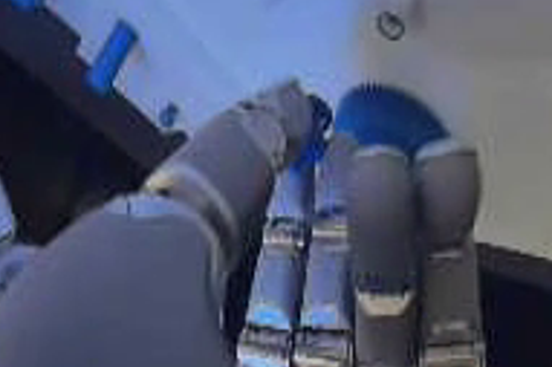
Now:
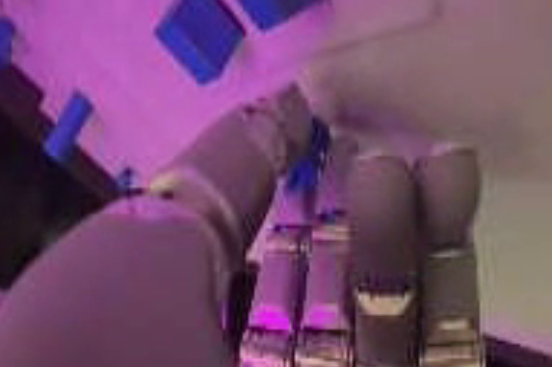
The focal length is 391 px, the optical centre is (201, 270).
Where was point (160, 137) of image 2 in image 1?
[208, 63]
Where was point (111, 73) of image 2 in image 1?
out of view
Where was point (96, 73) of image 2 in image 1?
out of view
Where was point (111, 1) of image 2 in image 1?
out of view
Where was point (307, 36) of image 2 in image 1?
out of view
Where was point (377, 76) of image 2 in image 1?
out of view
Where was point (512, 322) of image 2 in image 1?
out of view
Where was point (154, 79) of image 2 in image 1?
out of view
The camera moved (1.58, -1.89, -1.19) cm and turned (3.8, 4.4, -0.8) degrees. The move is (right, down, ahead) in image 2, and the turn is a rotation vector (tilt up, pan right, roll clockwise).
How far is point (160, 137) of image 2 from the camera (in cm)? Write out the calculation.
Same point in image 1: (208, 63)
Lens distortion: too large to triangulate
Depth ≈ 24.8 cm
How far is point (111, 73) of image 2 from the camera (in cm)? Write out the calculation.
Same point in image 1: out of view, so can't triangulate
Depth ≈ 21.3 cm
